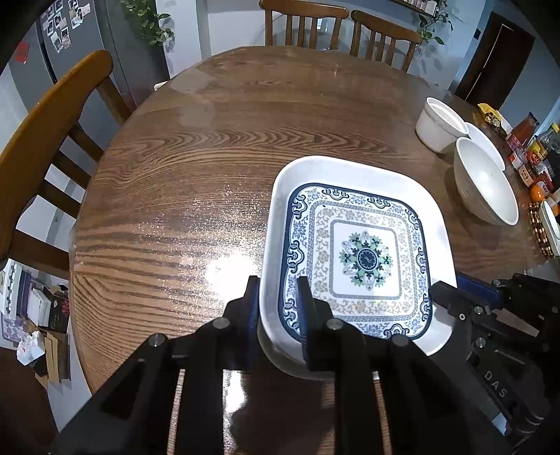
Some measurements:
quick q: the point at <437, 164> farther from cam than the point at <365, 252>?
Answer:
Yes
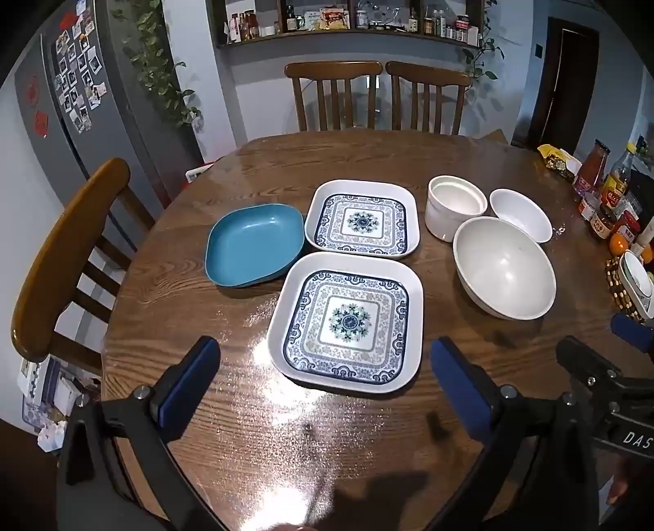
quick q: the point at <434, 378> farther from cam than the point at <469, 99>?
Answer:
No
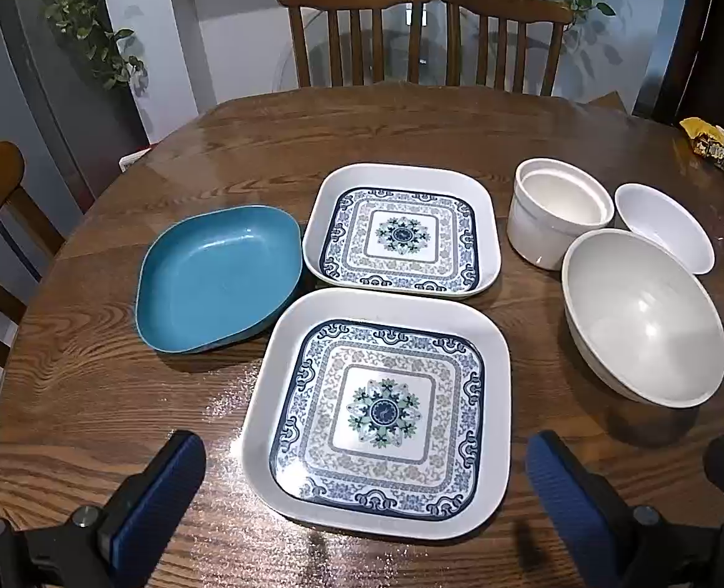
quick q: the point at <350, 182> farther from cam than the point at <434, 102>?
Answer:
No
